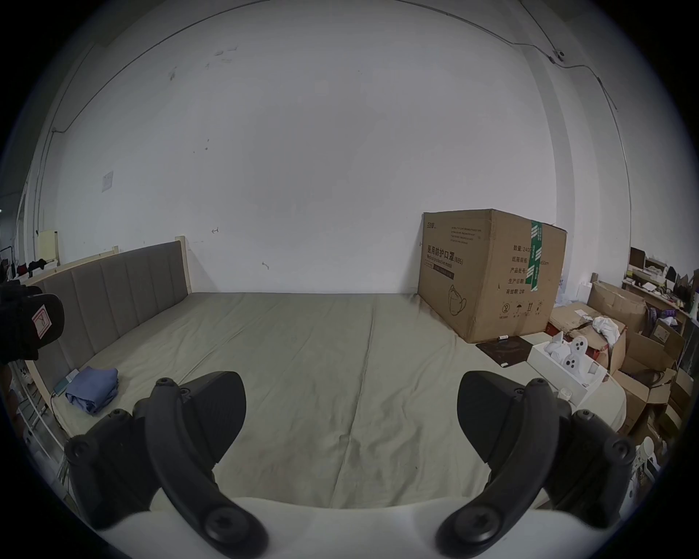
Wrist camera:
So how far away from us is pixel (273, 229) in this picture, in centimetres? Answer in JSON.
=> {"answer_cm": 109.5}
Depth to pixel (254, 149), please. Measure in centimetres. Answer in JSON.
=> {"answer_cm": 95.8}
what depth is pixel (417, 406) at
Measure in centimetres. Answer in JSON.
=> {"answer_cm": 41.3}
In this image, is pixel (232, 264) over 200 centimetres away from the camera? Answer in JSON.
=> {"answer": false}
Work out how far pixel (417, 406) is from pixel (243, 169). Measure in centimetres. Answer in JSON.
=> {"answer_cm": 134.5}
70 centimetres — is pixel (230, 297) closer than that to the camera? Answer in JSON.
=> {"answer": false}
